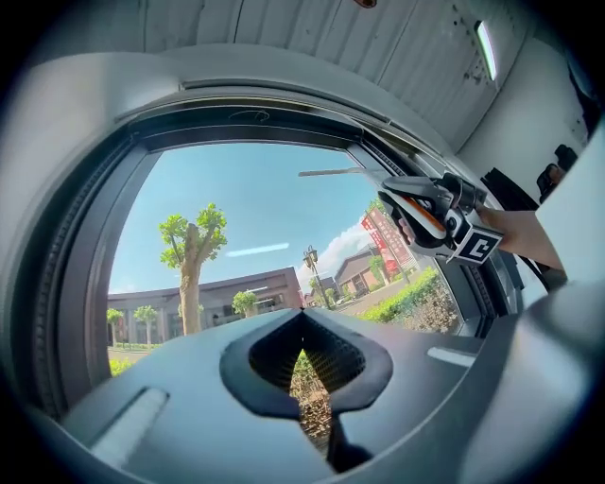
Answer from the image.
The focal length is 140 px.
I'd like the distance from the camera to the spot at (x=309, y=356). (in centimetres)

9 centimetres

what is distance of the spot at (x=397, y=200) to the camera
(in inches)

7 inches

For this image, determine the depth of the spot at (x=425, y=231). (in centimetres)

15 centimetres

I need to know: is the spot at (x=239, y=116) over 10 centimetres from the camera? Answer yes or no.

Yes

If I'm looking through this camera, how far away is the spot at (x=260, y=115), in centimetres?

32 centimetres

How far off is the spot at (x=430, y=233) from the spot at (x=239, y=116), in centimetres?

49 centimetres

